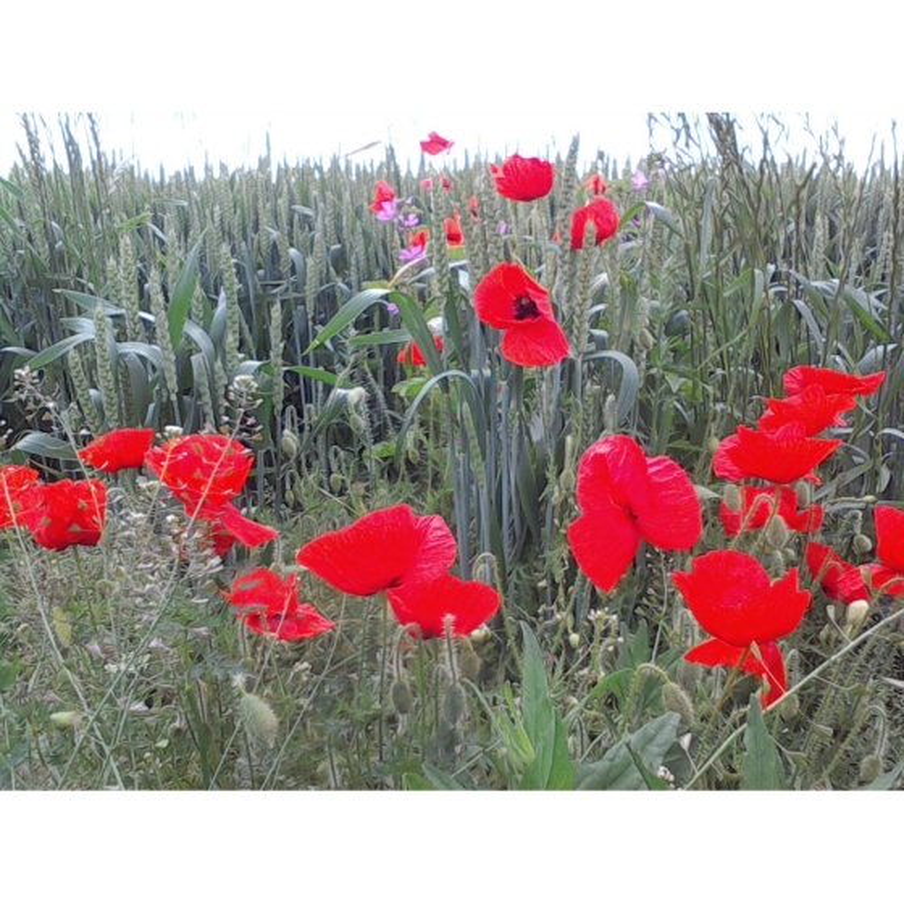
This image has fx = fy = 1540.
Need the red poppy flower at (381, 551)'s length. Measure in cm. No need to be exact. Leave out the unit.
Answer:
7
